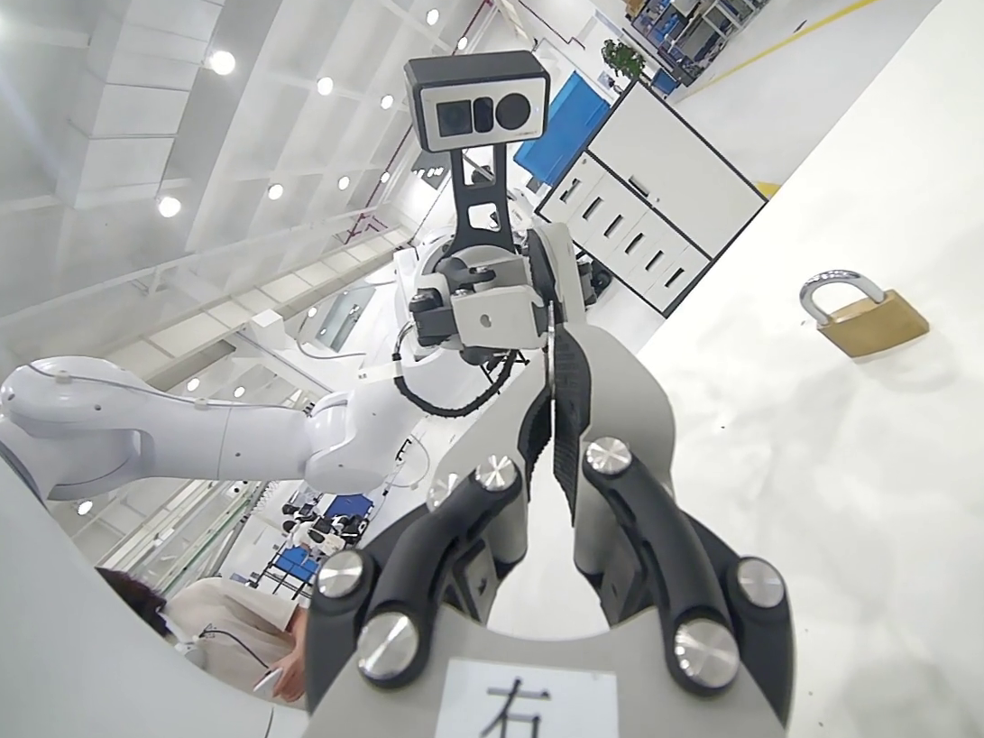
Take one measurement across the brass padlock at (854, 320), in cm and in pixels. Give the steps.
Actual size ~ 4.0 cm
Edges: (835, 344), (880, 290)
Size in the image = sqrt((880 - 835)**2 + (344 - 290)**2) = 70 px
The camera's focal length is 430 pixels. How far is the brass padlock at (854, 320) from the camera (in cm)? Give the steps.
Depth = focal length * actual size / size in the image = 430 * 4.0 / 70 = 24.6 cm
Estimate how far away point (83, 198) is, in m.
2.741
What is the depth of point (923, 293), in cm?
24.0
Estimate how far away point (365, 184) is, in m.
6.014
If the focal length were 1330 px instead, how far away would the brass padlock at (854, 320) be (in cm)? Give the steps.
Depth = focal length * actual size / size in the image = 1330 * 4.0 / 70 = 76.0 cm
